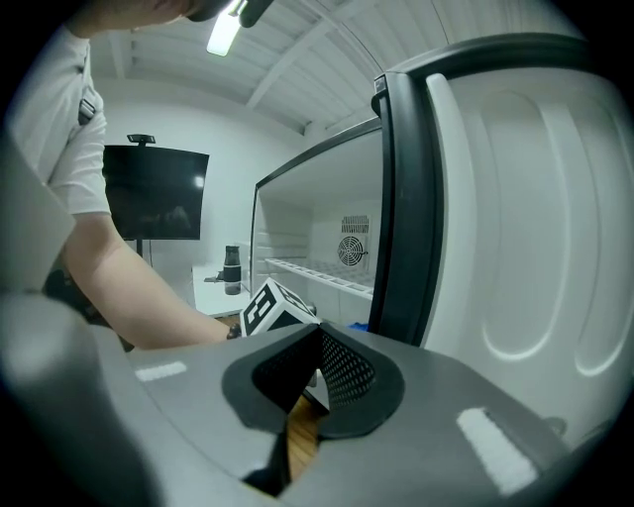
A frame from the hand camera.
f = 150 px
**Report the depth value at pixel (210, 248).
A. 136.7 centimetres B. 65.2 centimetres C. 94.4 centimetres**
A. 136.7 centimetres

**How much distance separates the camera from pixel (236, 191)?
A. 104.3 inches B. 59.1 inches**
B. 59.1 inches

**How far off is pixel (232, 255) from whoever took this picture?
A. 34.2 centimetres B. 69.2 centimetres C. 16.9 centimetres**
B. 69.2 centimetres

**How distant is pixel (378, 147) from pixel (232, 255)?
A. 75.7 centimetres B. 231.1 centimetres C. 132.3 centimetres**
A. 75.7 centimetres

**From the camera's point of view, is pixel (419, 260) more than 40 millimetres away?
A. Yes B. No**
A. Yes

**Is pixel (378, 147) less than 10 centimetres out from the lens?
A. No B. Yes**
A. No

